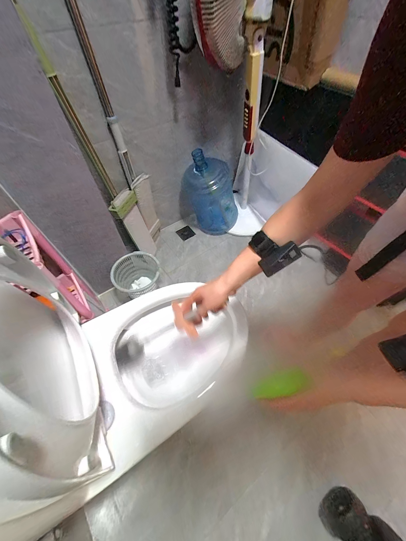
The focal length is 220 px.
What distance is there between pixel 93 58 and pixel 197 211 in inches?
28.60

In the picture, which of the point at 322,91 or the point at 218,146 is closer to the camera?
the point at 322,91

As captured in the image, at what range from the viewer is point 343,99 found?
95.3 cm

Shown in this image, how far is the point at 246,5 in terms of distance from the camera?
641mm

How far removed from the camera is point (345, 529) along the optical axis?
25.38 inches

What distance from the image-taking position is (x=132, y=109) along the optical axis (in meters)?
0.897

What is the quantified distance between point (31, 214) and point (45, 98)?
1.100ft

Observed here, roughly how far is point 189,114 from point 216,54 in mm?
320

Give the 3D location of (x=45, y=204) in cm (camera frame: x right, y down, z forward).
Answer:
(-50.2, -21.0, 68.9)

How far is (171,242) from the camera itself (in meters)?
1.366

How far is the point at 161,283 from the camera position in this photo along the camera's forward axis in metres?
1.166

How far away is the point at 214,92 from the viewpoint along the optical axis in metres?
1.012

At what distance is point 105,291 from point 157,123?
0.861 m

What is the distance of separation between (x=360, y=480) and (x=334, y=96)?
4.808ft

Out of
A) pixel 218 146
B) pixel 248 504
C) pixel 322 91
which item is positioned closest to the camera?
pixel 248 504

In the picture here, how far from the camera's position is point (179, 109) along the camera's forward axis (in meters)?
0.937

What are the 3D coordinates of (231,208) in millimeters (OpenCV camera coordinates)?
(166, -362, 1267)

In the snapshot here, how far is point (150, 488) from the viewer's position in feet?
2.425

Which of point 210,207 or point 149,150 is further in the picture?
point 210,207

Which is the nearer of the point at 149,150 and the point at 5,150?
the point at 5,150

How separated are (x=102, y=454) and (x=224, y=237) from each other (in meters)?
1.144

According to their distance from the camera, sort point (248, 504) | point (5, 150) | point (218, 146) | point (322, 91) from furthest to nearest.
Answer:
1. point (218, 146)
2. point (322, 91)
3. point (248, 504)
4. point (5, 150)

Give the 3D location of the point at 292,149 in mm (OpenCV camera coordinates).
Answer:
(449, -609, 1093)
